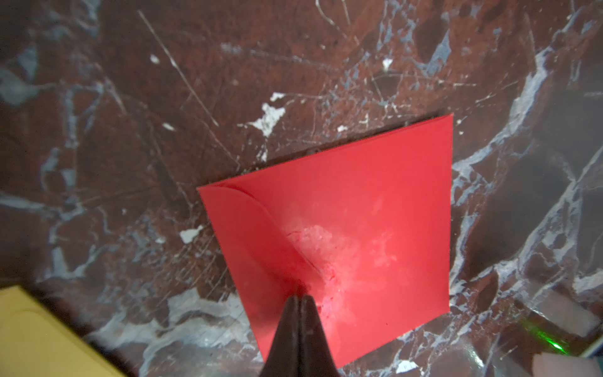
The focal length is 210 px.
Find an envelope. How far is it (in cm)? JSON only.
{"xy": [331, 225], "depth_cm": 9.2}
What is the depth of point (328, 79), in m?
0.080
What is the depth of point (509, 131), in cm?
11.1
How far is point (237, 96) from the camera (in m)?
0.073
